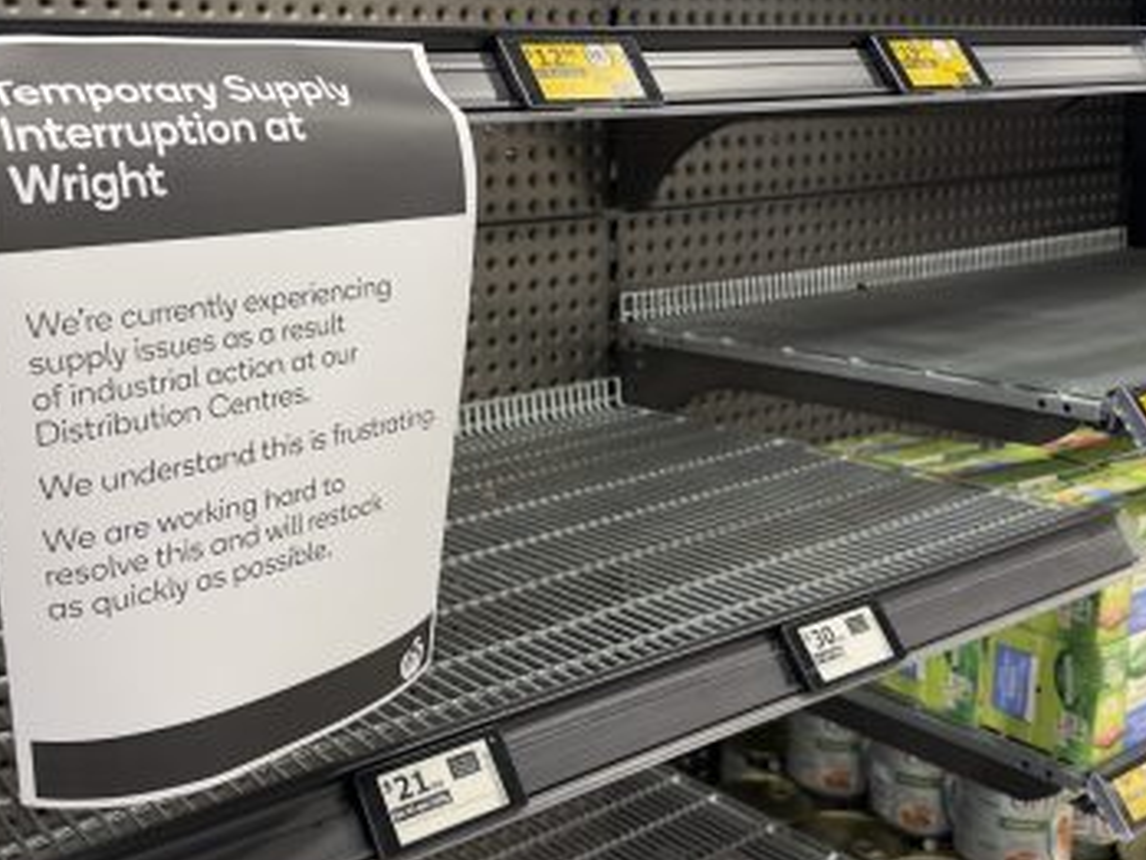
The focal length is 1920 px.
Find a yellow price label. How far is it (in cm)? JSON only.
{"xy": [582, 70], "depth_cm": 89.0}
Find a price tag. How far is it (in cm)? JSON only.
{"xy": [438, 792], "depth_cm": 78.8}
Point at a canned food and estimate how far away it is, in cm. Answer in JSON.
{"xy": [1013, 832], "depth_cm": 127.1}
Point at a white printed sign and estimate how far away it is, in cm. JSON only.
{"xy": [211, 385], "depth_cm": 69.0}
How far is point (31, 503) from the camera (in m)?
0.658
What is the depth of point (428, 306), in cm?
75.1
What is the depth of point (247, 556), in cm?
71.3
